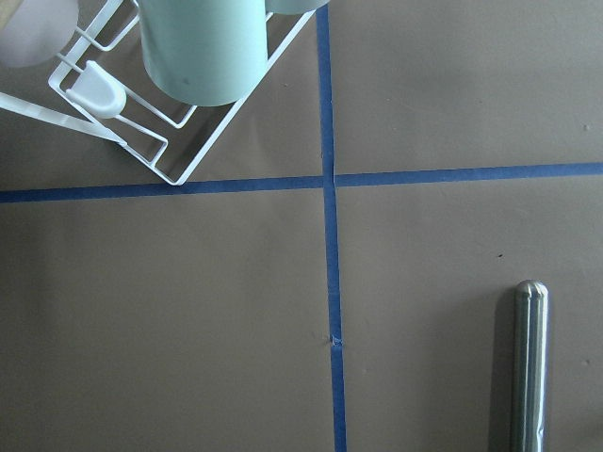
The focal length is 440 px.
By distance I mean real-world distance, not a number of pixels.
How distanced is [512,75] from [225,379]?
0.338 m

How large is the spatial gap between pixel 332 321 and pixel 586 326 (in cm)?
20.8

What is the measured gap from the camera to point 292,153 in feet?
1.165

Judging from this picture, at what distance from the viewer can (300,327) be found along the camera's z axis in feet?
1.194

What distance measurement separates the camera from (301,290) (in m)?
0.362

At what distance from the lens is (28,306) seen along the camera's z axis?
370 mm

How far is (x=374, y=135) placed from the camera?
0.352 meters

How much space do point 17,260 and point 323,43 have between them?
310 mm

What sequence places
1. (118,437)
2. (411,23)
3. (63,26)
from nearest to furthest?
(63,26), (411,23), (118,437)

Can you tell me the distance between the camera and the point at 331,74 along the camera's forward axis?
35.0 cm

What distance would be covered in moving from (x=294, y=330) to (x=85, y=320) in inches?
6.95

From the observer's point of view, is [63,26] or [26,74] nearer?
[63,26]

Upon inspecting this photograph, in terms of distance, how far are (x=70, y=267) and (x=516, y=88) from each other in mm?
392

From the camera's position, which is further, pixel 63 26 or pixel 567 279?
pixel 567 279

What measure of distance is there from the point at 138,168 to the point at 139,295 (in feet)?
0.347

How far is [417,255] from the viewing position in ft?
1.171

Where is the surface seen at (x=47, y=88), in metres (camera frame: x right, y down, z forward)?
(-0.208, -0.115, 0.358)

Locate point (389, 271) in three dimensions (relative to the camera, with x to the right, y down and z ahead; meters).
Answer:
(0.072, 0.035, 0.359)

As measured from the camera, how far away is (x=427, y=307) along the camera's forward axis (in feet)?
1.179

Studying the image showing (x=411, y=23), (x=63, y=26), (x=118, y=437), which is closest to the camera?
(x=63, y=26)

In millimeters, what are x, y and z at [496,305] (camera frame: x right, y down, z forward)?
(158, 63, 358)

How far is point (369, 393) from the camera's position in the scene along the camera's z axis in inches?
14.39
